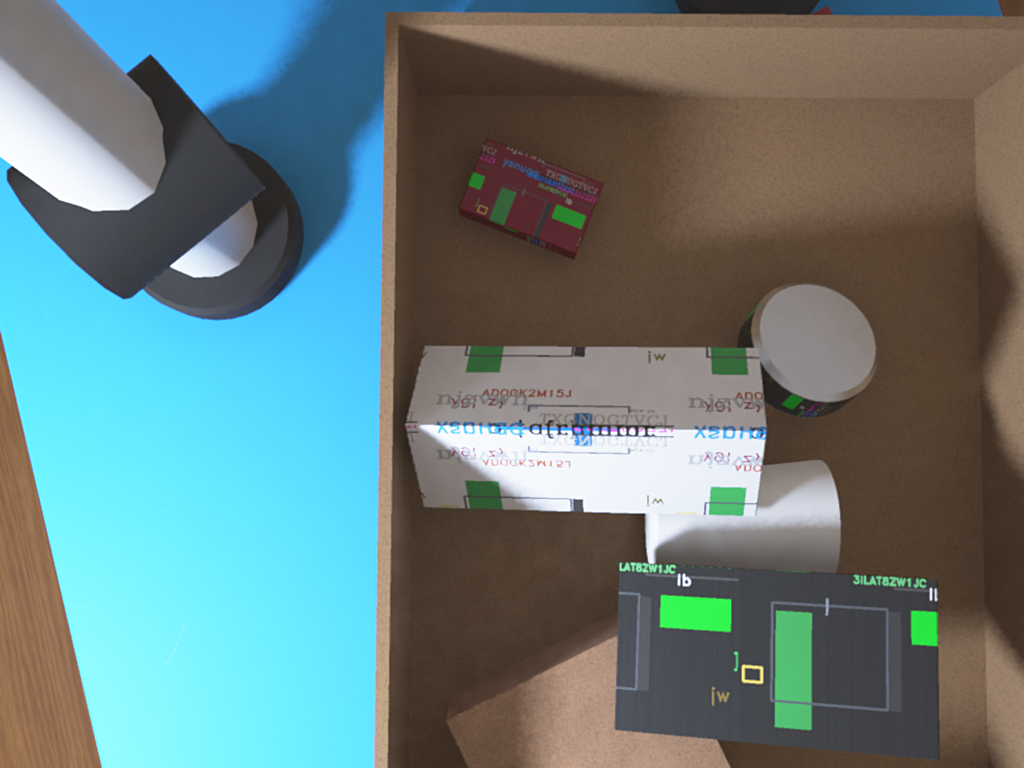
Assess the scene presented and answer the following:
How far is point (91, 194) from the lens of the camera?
1.612 feet

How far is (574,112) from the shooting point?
2.298ft

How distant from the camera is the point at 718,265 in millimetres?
694

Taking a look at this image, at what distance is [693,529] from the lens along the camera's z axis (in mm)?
612

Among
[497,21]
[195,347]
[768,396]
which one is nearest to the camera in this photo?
[497,21]

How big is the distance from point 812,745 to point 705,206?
35.1 centimetres

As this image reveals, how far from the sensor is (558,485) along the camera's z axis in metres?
0.603

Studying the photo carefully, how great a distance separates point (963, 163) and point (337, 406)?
0.461m

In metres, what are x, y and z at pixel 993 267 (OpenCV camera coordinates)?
(0.318, -0.077, 0.671)

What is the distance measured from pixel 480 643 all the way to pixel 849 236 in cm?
37.3

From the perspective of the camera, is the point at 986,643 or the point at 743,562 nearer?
the point at 743,562

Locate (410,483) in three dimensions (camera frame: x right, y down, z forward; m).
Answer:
(-0.067, 0.066, 0.674)

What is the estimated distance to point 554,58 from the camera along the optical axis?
24.94 inches

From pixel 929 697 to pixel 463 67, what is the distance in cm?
46.1

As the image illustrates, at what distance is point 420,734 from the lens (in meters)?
0.675

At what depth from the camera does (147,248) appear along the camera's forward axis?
526 mm
